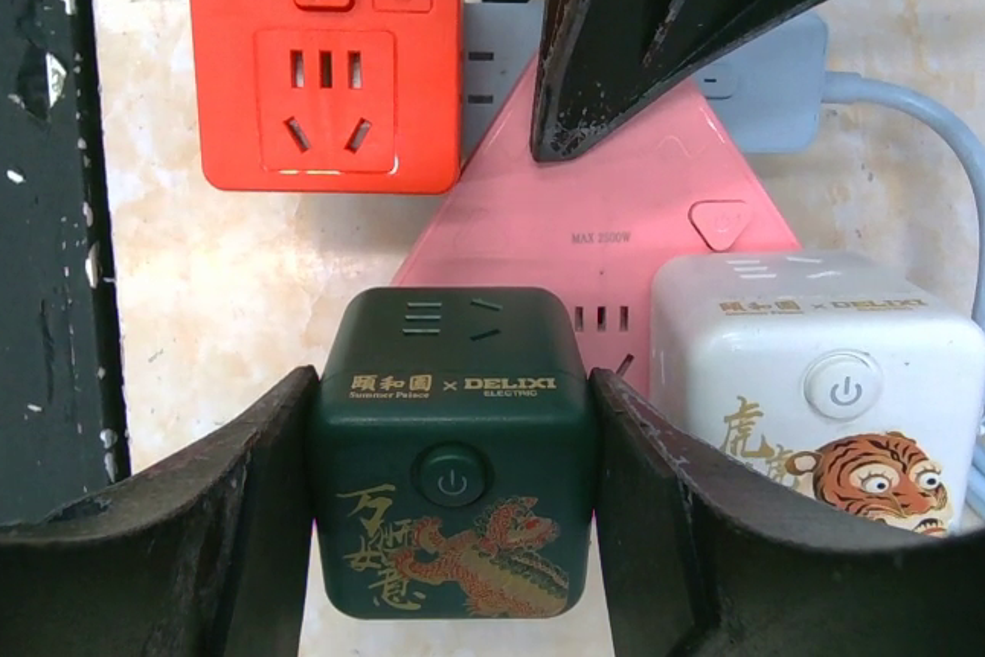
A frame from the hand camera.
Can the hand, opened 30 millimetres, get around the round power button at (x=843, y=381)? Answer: yes
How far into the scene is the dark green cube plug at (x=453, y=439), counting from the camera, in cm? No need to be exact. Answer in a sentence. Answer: The estimated depth of the dark green cube plug at (x=453, y=439) from the camera is 12 centimetres.
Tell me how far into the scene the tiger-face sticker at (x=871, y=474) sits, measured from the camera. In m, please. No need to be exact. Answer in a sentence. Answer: Looking through the camera, the tiger-face sticker at (x=871, y=474) is about 0.13 metres away.
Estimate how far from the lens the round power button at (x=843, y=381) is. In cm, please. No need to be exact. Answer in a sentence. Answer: Seen from the camera, the round power button at (x=843, y=381) lies at a depth of 13 centimetres.
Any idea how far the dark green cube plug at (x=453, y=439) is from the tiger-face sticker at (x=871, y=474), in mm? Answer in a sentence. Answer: The dark green cube plug at (x=453, y=439) and the tiger-face sticker at (x=871, y=474) are 85 millimetres apart.
